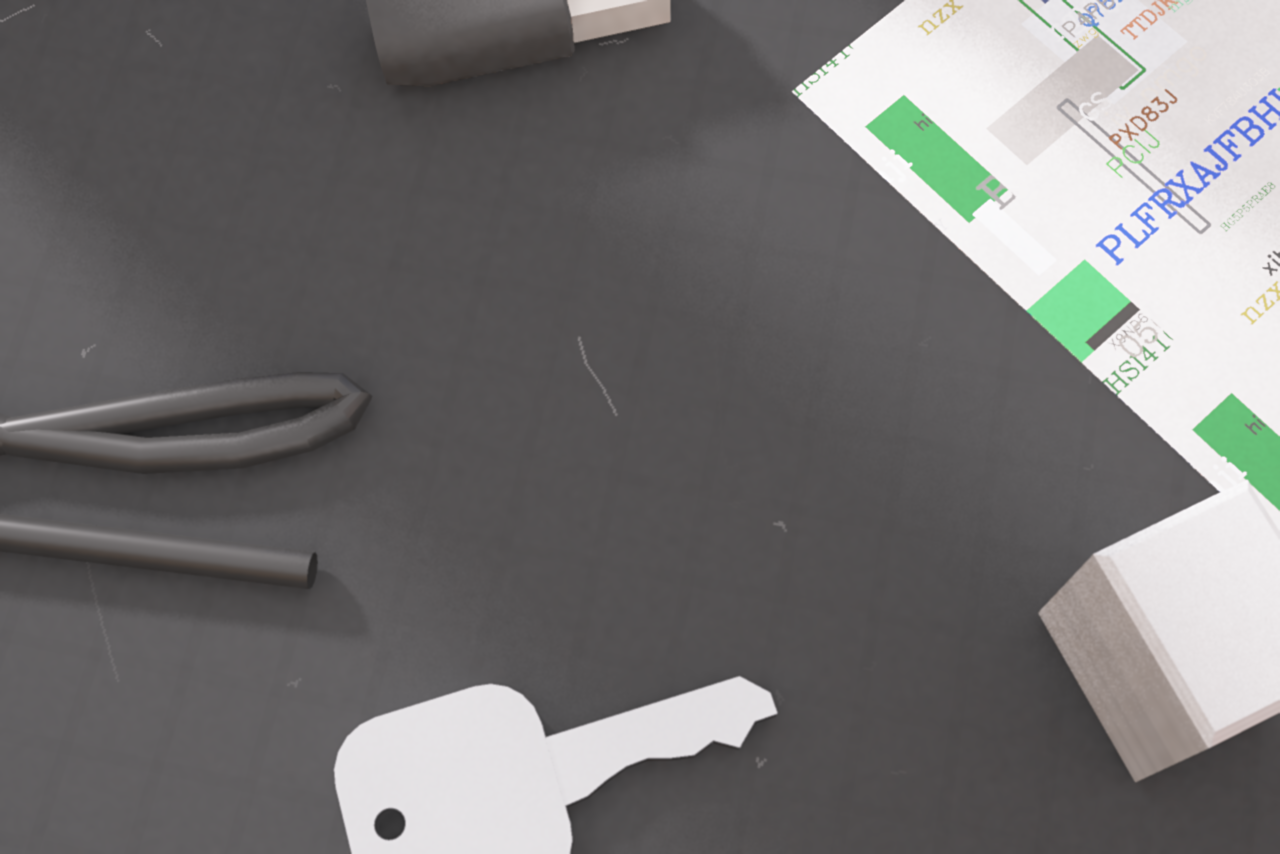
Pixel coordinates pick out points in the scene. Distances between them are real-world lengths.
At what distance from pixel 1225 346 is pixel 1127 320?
14 millimetres

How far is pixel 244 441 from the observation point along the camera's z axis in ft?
0.692

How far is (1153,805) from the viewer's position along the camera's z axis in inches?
7.77

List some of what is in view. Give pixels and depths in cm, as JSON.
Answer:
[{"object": "block", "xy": [1178, 630], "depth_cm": 17.3}]

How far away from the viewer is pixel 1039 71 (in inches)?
9.17

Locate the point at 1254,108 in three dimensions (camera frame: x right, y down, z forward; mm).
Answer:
(89, -46, 230)

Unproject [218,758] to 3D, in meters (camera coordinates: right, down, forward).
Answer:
(-0.054, 0.042, 0.202)

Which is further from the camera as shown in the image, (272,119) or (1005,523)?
(272,119)

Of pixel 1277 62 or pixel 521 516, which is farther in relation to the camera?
pixel 1277 62

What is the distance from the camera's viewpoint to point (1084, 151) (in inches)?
8.99

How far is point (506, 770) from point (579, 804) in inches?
0.41

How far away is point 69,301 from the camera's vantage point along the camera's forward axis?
0.735ft

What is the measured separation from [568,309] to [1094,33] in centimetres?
8.9

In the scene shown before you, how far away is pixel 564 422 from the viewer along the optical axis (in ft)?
0.709

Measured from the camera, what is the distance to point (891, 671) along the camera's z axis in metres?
0.204

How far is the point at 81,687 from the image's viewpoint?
8.08 inches

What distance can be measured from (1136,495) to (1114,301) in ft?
0.092
